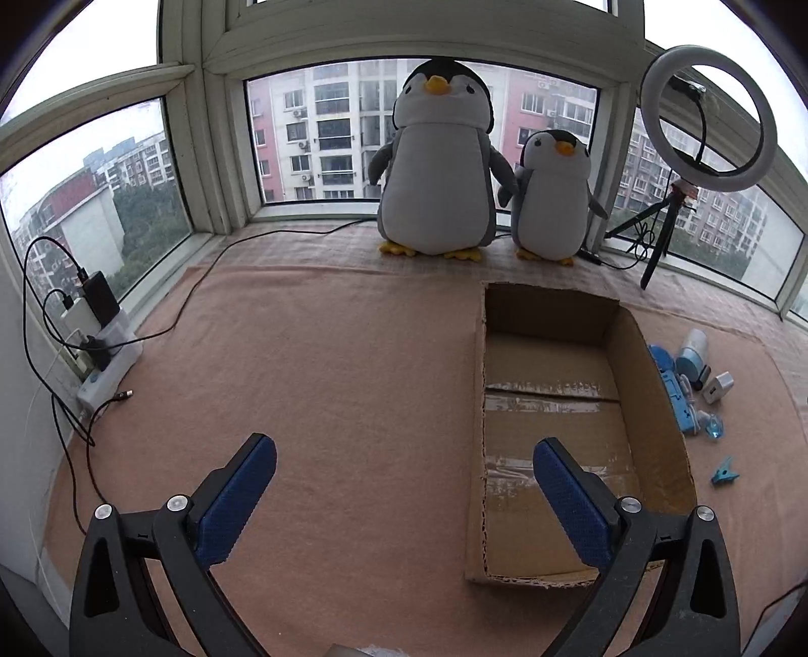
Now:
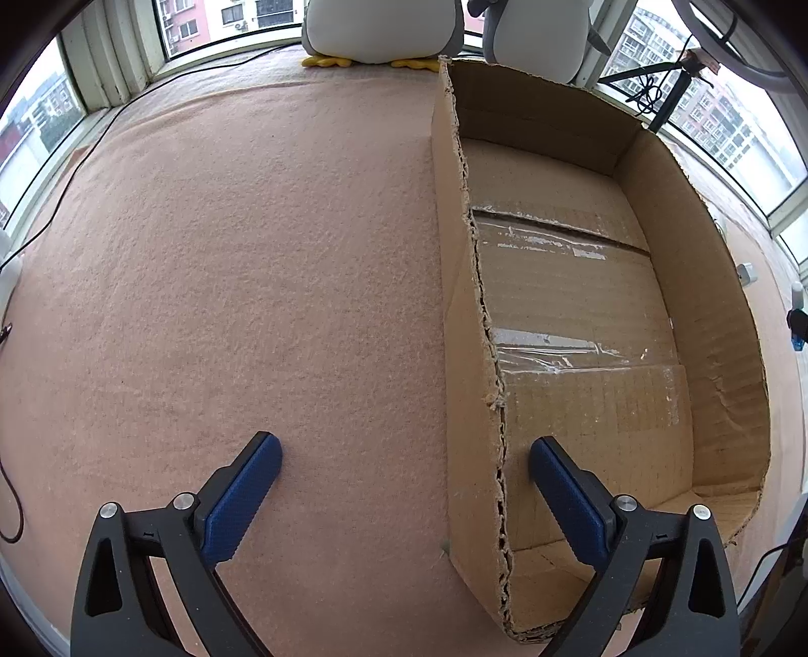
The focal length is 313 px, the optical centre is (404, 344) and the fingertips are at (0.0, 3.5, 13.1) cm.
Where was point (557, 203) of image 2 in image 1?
[552, 377]
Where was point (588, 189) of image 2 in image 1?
[577, 361]
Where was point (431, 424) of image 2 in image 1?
[460, 506]
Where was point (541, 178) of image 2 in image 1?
[543, 358]
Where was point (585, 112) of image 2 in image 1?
[575, 307]
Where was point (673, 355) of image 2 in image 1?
[629, 468]
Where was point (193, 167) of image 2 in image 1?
[312, 334]
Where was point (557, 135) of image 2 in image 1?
[557, 324]
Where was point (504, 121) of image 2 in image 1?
[519, 319]
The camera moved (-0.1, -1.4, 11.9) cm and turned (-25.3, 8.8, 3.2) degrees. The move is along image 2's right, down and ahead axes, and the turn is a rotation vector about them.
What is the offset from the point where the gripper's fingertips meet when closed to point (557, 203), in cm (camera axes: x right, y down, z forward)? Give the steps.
In image 1: (552, 377)
Lens distortion: too large to triangulate
Estimated depth ≈ 16.4 cm
Right of the camera ≈ 9.5 cm
Down from the camera ≈ -8.8 cm
From the fingertips = (right, down, depth) − fingertips = (9.5, -8.8, 16.4) − (0.0, 3.5, 13.1) = (9.5, -12.3, 3.3) cm
Is that point where the fingertips would close? no
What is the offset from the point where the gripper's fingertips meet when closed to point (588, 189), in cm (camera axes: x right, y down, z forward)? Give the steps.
In image 1: (577, 361)
Lens distortion: too large to triangulate
Estimated depth ≈ 17.6 cm
Right of the camera ≈ 13.2 cm
Down from the camera ≈ -11.1 cm
From the fingertips = (right, down, depth) − fingertips = (13.2, -11.1, 17.6) − (0.0, 3.5, 13.1) = (13.2, -14.6, 4.5) cm
Is that point where the fingertips would close? no
